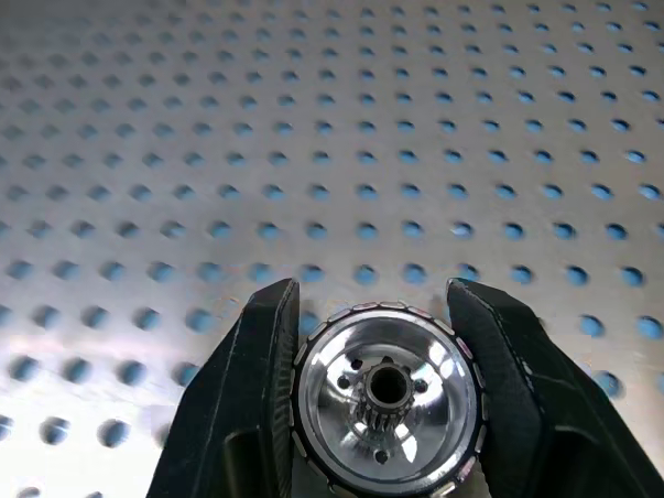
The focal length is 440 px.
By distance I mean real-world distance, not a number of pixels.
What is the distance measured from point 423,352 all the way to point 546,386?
0.026 m

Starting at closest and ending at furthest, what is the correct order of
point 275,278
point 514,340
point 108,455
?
point 514,340, point 108,455, point 275,278

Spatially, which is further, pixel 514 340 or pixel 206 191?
pixel 206 191

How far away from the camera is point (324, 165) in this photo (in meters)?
0.152

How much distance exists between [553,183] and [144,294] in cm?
13.5

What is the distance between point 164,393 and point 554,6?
0.225m

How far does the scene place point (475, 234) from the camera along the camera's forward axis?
0.134 metres

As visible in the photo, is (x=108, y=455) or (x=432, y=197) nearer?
(x=108, y=455)

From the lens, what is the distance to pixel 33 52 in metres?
0.198

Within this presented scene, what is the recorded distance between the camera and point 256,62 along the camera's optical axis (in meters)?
0.184

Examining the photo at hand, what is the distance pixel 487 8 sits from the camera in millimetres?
199

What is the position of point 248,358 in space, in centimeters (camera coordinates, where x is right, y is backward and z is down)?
(-1.4, -7.0, 1.8)

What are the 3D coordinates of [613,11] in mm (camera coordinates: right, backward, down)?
(126, -194, -106)

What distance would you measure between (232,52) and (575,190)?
0.148 metres

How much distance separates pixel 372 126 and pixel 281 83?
1.74 inches

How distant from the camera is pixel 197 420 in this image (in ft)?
0.200

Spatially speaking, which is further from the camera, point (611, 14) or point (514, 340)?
point (611, 14)

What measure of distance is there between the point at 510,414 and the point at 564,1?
0.677 feet

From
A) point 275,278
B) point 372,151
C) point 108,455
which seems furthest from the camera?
point 372,151

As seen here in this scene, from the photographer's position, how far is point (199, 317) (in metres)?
0.125

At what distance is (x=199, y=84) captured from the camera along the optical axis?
0.179 meters

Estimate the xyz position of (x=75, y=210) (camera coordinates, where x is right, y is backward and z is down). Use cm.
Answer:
(-8.9, -14.7, -1.3)

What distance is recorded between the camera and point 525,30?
189 mm
